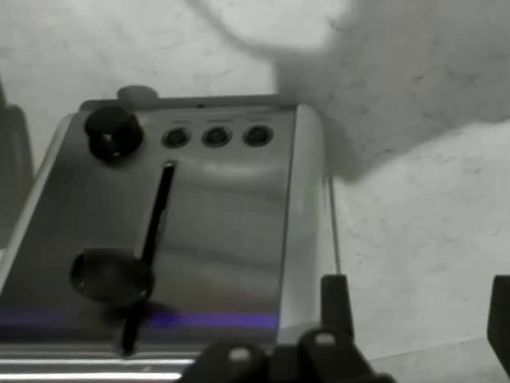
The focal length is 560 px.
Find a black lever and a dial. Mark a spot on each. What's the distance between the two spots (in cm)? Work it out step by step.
Black lever: at (111, 278), depth ≈ 22.0 cm
Dial: at (113, 134), depth ≈ 28.6 cm
Gap across the image ≈ 7.4 cm
Depth gap = 28.6 − 22.0 = 6.6 cm
Total distance = √(gap across the image² + depth gap²) = √(7.4² + 6.6²) = 9.9 cm
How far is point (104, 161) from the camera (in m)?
0.29
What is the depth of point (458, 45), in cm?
30.4
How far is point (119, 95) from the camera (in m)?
0.34
